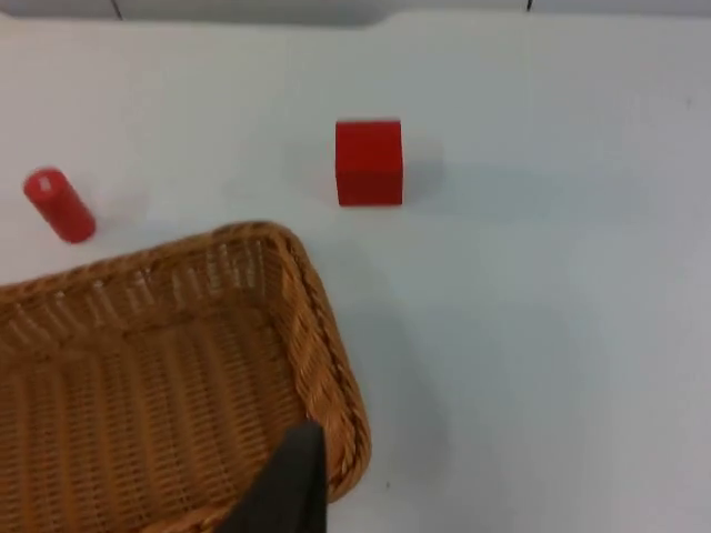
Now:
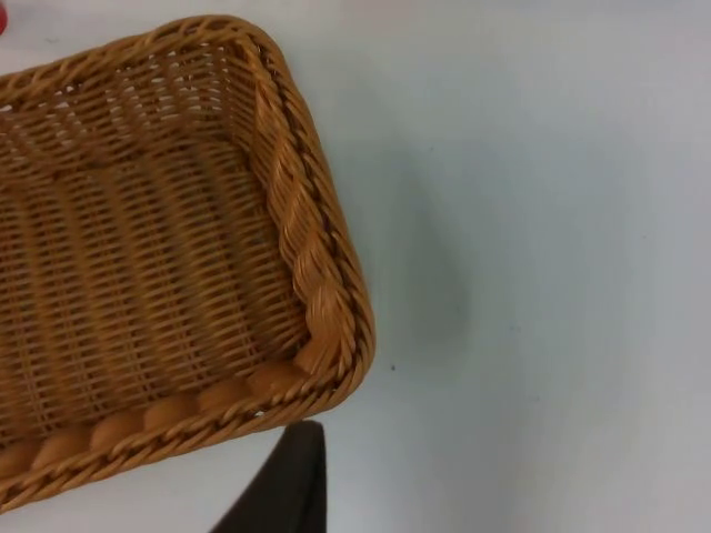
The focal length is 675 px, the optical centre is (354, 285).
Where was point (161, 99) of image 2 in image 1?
[211, 278]
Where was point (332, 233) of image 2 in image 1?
[338, 365]
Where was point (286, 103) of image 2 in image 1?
[304, 276]
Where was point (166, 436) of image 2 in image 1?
[203, 524]
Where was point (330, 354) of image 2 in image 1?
[335, 458]
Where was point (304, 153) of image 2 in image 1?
[317, 309]
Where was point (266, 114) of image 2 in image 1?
[289, 285]
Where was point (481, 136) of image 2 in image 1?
[450, 305]
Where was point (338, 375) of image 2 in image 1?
[341, 473]
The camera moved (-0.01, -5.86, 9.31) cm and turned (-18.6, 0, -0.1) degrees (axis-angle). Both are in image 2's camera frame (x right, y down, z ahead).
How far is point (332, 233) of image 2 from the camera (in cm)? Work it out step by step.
In image 1: (338, 365)
Lens distortion: small
Corrected for the turn = (338, 365) rotated by (18.6, 0, 0.1) degrees = (338, 143)
Disparity in y = 143 - 233 = -90 px
Pixels from centre = 143 - 285 = -142 px
Depth = (focal length * move down - pixels from centre * move ahead) / disparity = (675 * (-5.86) - (-142) * 9.31) / (-90) = (-3955.5 - (-1322.02)) / (-90) = -2633.48 / (-90) = 29.3 cm
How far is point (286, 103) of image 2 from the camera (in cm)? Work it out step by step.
In image 1: (304, 276)
Lens distortion: small
Corrected for the turn = (304, 276) rotated by (18.6, 0, 0.1) degrees = (301, 48)
Disparity in y = 48 - 103 = -55 px
Pixels from centre = 48 - 285 = -237 px
Depth = (focal length * move down - pixels from centre * move ahead) / disparity = (675 * (-5.86) - (-237) * 9.31) / (-55) = (-3955.5 - (-2206.47)) / (-55) = -1749.03 / (-55) = 31.8 cm
